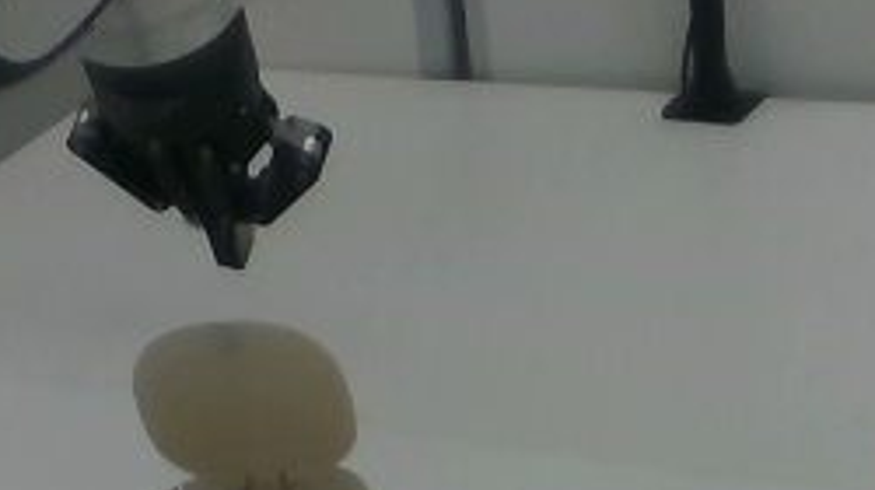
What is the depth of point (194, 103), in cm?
92.4
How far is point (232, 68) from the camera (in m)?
0.925
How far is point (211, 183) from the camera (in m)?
0.995
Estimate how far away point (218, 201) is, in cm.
101.5
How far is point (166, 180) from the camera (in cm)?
100.2
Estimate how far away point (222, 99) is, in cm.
93.2
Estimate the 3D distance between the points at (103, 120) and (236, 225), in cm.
8.4
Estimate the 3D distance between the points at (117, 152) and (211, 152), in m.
0.064
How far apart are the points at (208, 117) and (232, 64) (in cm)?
2.6
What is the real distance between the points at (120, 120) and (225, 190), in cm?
7.4
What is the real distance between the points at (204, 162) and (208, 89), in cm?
6.0
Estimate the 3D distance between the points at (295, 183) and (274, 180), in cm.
1.2
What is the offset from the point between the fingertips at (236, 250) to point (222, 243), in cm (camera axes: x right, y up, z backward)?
-0.5, 0.1, 2.0
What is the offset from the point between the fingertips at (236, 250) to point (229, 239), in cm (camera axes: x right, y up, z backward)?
-0.1, 0.1, 2.7
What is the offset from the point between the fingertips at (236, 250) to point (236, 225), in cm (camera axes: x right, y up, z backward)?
0.3, 0.8, 3.2
